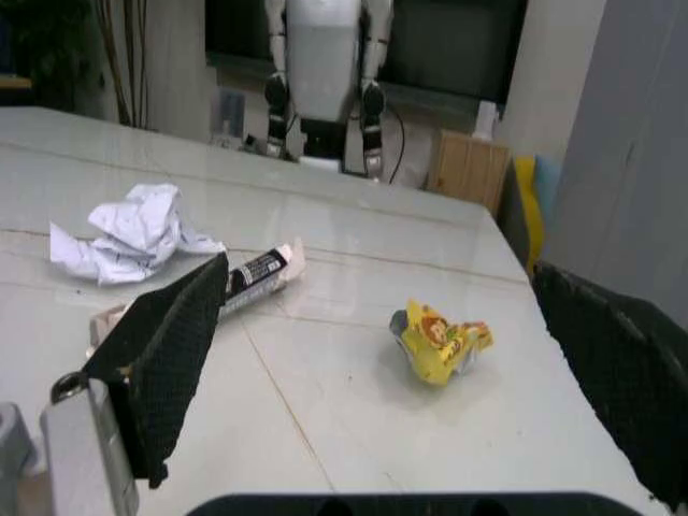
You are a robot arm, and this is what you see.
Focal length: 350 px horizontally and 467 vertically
How far does the camera sit from the tabletop @ (x=324, y=431)?
=> 9.1 inches.
What is the distance between the camera and the tube @ (x=253, y=273)?
=> 13.2 inches.
Point (x=118, y=228) — depth?
=> 13.9 inches.
